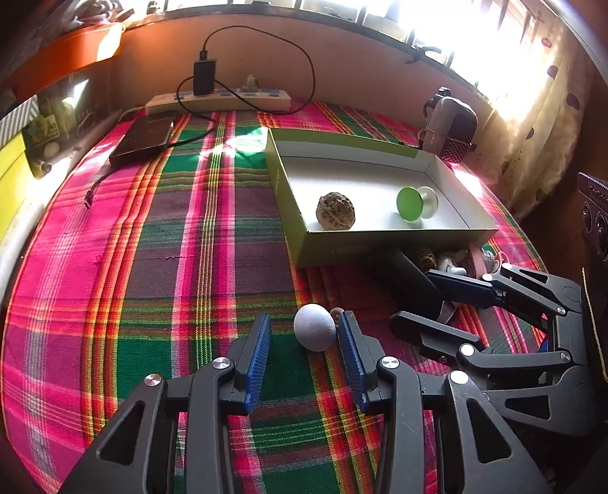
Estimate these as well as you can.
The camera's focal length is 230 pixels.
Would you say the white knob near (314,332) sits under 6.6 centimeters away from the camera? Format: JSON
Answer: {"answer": false}
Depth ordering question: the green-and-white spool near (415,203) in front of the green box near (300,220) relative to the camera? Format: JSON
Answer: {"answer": false}
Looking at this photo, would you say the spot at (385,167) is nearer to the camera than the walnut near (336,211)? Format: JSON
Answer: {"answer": false}
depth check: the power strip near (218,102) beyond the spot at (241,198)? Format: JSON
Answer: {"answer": true}
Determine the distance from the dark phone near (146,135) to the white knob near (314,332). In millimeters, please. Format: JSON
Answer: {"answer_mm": 294}
